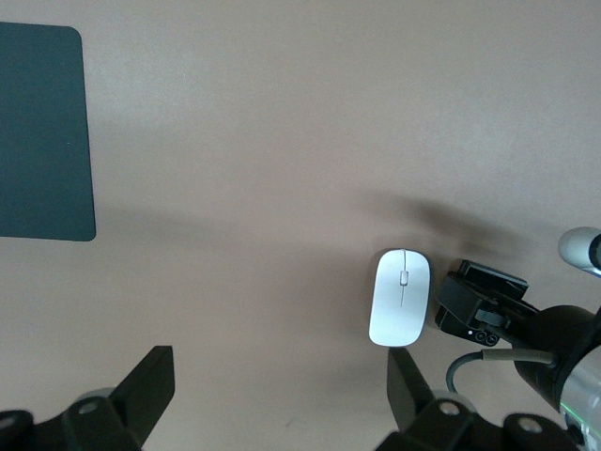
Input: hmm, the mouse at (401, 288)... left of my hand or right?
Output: Right.
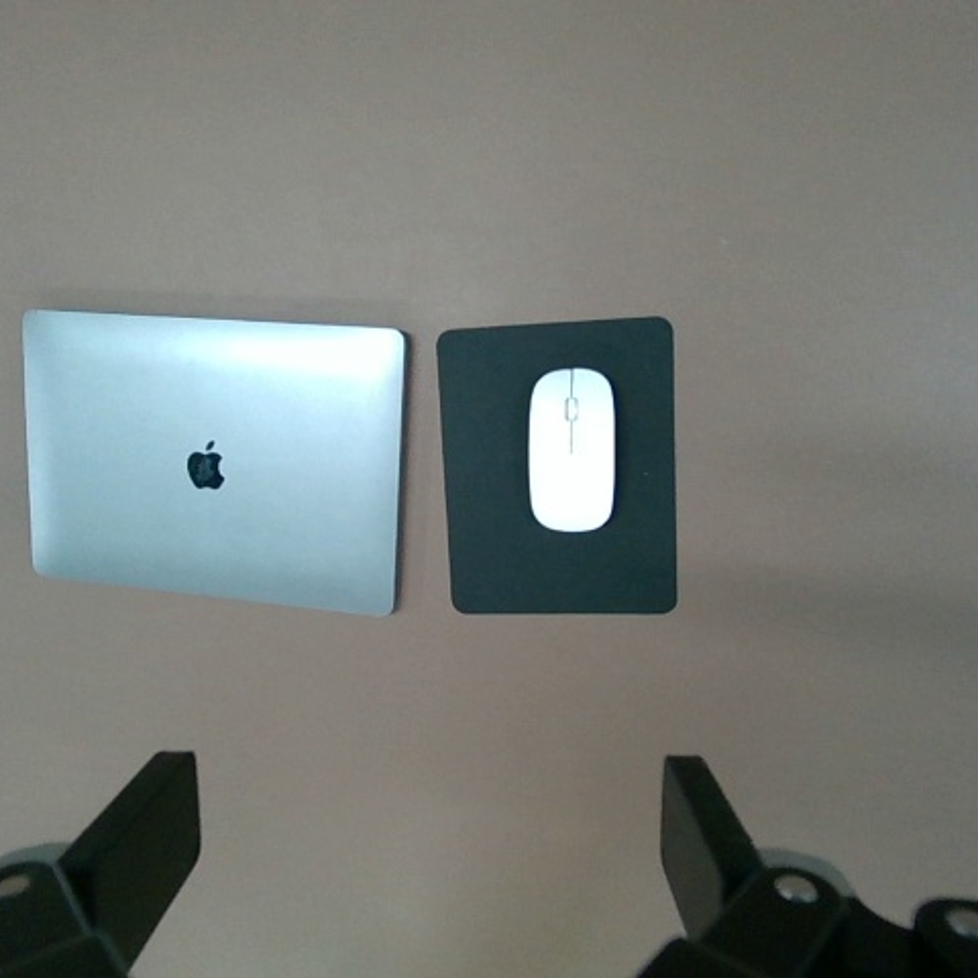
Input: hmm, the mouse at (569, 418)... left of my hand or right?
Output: Right.
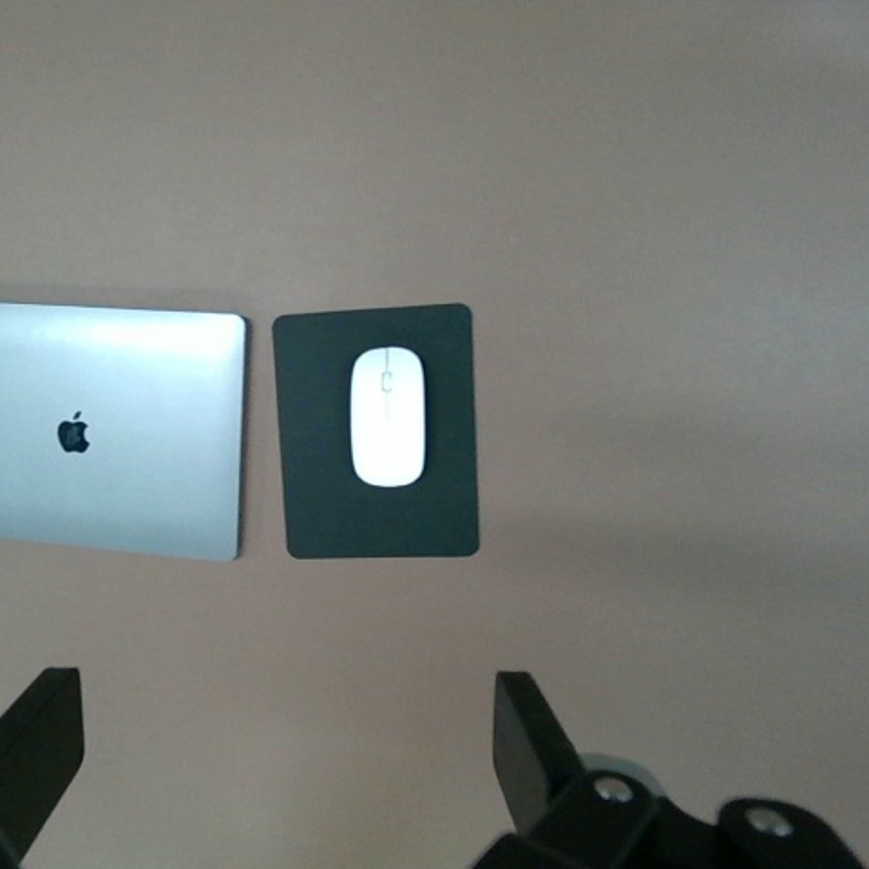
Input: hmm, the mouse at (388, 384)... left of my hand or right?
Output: Right.
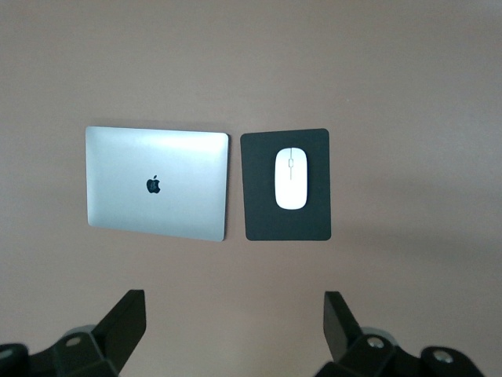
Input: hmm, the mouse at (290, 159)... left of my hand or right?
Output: Right.
